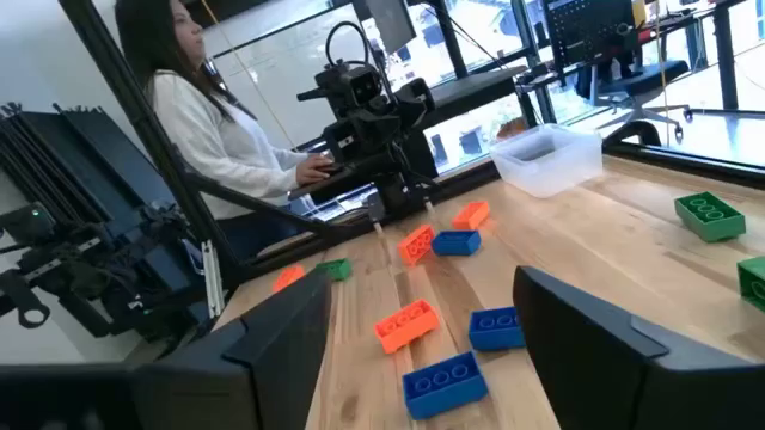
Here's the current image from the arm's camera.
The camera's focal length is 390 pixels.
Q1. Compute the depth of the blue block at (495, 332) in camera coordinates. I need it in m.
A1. 0.343

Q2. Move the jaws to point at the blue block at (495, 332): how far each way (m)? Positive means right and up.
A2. (+0.082, -0.162)

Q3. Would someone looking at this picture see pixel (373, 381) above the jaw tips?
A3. no

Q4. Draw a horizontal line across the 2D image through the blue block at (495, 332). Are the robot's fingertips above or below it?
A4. above

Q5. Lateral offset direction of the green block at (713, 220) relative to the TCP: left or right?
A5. right

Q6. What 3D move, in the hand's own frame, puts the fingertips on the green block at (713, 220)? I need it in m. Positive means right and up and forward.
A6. (+0.294, -0.076, +0.243)

